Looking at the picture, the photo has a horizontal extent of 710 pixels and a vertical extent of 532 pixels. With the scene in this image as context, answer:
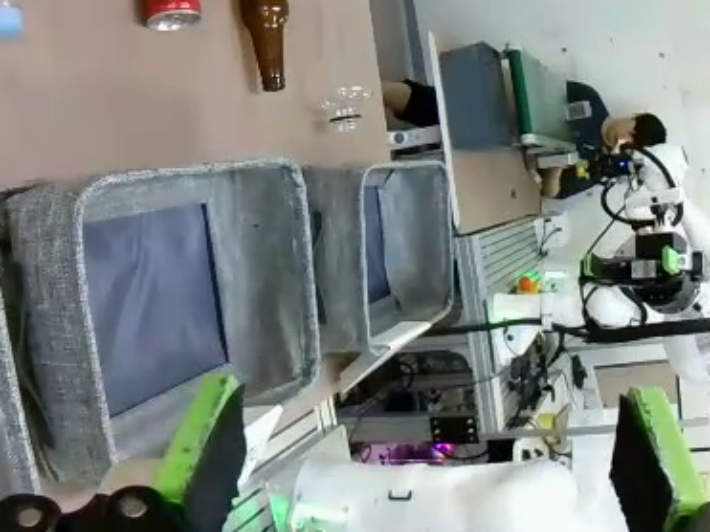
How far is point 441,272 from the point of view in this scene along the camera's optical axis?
1.021m

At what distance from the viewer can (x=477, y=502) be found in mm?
880

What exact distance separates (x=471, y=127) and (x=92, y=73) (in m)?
1.643

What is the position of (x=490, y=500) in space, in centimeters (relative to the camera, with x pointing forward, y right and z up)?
(85.5, 17.3, -30.6)

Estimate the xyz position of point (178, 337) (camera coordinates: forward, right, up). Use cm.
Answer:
(62.0, -16.1, -6.6)

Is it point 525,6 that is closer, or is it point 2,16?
point 2,16

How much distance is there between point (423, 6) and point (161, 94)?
10.742 ft

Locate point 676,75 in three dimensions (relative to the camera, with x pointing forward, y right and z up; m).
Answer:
(3.116, 1.602, 0.938)

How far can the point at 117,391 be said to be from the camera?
54.2 cm

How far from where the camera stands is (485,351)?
2.102 meters

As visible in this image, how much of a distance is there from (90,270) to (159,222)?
95mm

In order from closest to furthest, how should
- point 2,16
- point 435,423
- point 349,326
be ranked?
point 2,16 < point 349,326 < point 435,423

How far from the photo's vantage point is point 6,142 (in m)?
0.467

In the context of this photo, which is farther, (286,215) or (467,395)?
(467,395)

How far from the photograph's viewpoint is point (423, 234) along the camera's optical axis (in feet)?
3.351

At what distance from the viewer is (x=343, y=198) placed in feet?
2.500

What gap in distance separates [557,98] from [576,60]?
0.811m

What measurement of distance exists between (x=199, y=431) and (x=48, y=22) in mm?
491

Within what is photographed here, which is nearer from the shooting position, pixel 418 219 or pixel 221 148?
pixel 221 148

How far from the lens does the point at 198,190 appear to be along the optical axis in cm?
63.4

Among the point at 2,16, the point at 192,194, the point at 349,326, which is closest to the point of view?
the point at 2,16

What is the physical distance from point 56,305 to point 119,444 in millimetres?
164

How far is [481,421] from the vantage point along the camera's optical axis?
6.937 ft
